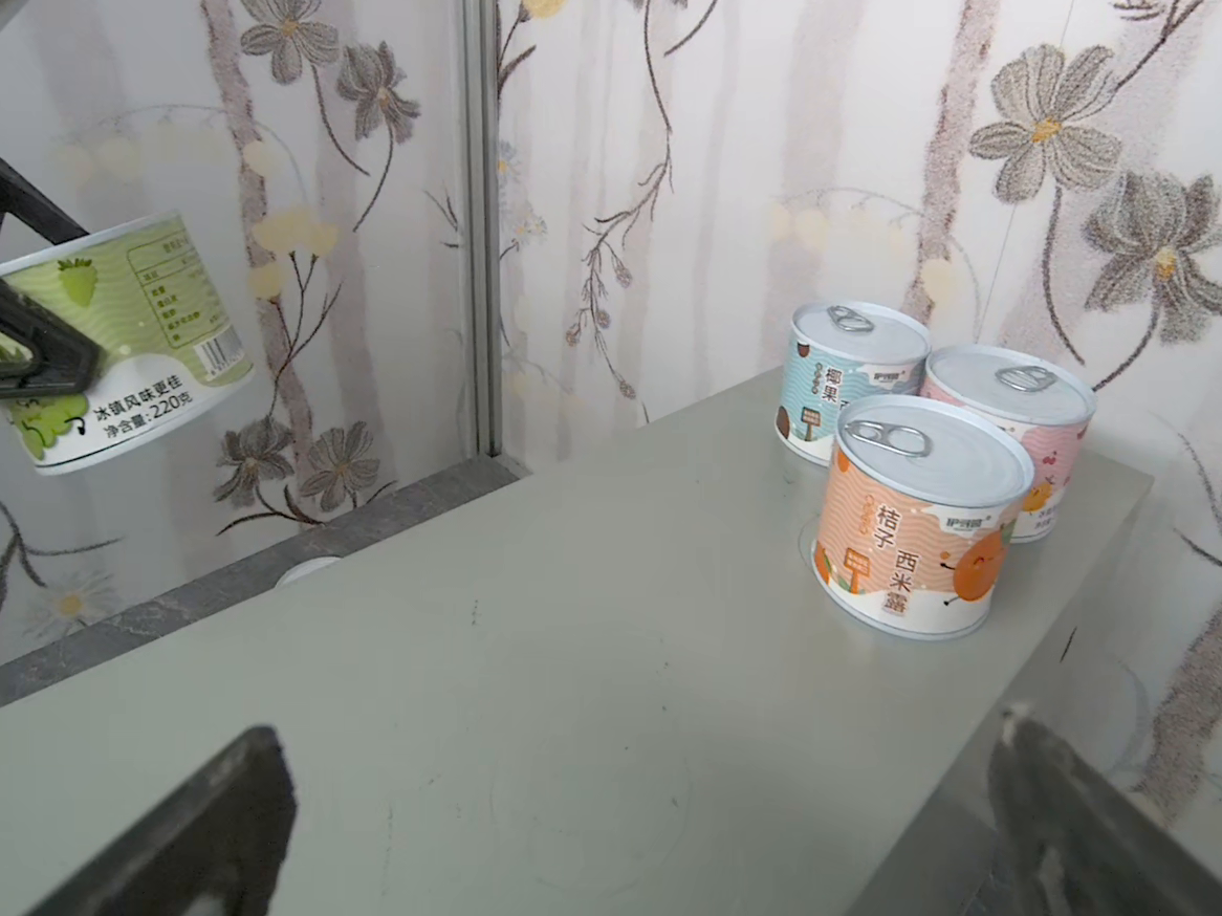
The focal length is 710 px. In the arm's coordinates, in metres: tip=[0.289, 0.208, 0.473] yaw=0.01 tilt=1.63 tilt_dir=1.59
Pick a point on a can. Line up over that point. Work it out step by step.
Can: at (930, 477)
Going straight down, the gripper lands: below the image
Error right in the image: about 0.117 m
Error up in the image: about 0.163 m
Image right, in the arm's axes = (cos(yaw), sin(yaw)) = (cos(0.01), sin(0.01)) = (1.000, 0.010)
Image up, in the arm's axes = (-sin(yaw), cos(yaw)) = (-0.010, 1.000)
Move = error right * image right + error up * image up = 0.117 * (1.000, 0.010) + 0.163 * (-0.010, 1.000) = (0.115, 0.164) m
Target = tip + move = (0.289, 0.208) + (0.115, 0.164) = (0.404, 0.372) m
Distance to move = sqrt(0.115^2 + 0.164^2) = 0.200 m
Already lined up (within 0.02 m)? 0.200 >= 0.02, so no
